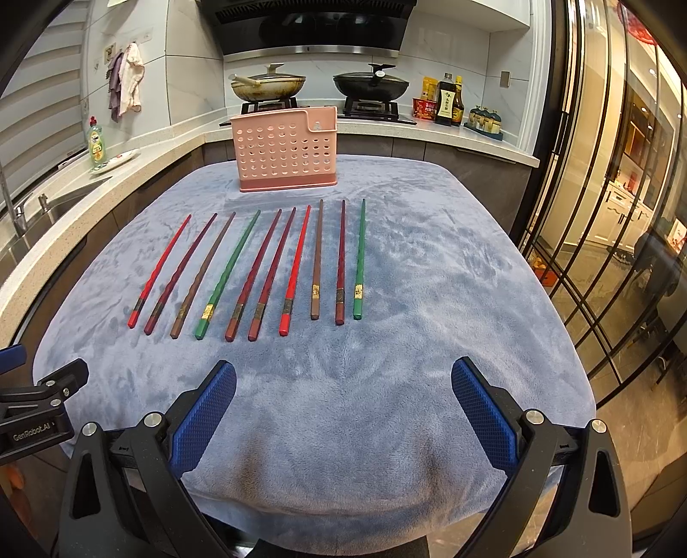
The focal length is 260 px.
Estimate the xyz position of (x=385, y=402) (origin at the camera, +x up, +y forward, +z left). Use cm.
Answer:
(-8.2, 17.9, -2.9)

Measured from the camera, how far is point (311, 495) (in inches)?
5.08

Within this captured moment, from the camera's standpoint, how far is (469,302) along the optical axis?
253mm

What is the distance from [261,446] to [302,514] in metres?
0.06

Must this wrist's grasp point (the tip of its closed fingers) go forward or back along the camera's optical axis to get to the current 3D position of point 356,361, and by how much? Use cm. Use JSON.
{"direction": "forward", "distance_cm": 7.5}

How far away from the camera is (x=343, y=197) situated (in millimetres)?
422

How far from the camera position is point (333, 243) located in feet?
1.06

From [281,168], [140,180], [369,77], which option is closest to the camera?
[281,168]

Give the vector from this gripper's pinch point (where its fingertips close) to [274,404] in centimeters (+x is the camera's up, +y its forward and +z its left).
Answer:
(-4.8, 4.6, 5.2)

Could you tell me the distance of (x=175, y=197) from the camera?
0.46 m

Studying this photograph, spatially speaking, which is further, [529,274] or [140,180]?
[140,180]

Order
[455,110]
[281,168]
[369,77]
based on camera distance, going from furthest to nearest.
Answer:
[455,110] → [369,77] → [281,168]

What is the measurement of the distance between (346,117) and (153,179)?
69.4 cm

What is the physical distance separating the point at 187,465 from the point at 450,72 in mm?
1690

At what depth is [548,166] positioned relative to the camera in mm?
825

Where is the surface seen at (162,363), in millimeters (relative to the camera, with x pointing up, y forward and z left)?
(-67, 191, 164)

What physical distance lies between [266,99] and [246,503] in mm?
1198

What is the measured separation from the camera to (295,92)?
0.88 m

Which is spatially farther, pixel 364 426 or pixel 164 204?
pixel 164 204

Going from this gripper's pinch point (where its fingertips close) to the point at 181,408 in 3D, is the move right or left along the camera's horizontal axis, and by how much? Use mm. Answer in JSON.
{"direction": "left", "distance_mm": 56}

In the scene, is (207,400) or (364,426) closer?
(207,400)

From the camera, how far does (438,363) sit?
0.662 ft

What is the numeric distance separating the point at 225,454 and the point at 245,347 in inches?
3.70

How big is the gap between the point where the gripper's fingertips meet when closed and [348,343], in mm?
89

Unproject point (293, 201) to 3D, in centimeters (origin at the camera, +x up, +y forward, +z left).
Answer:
(14.1, 41.2, 8.4)

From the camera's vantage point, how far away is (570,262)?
0.76m

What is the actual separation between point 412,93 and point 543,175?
804 mm
